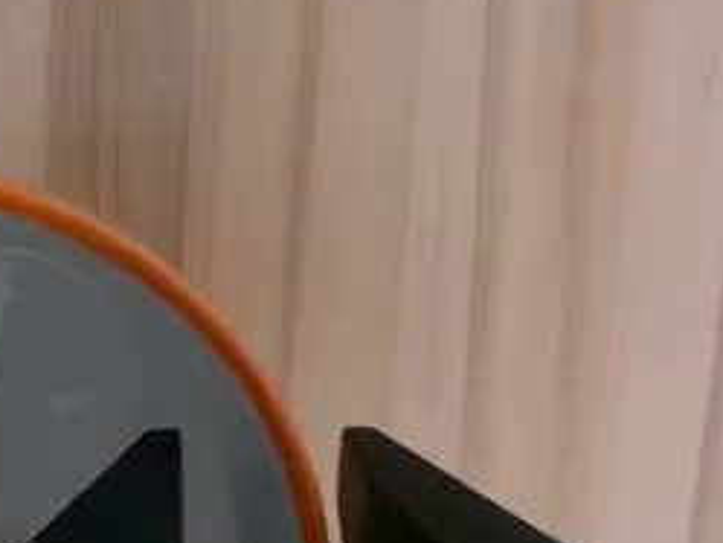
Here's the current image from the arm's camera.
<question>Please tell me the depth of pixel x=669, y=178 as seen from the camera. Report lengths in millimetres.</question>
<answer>217 mm.</answer>
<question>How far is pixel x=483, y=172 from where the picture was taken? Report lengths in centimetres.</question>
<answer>20.6 cm.</answer>
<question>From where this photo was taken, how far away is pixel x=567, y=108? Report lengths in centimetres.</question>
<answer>20.9 cm.</answer>
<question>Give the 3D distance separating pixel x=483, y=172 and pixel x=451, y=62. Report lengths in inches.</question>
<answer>0.9 in.</answer>
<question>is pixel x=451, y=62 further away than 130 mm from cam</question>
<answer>Yes.</answer>
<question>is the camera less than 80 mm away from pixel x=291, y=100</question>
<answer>No.</answer>
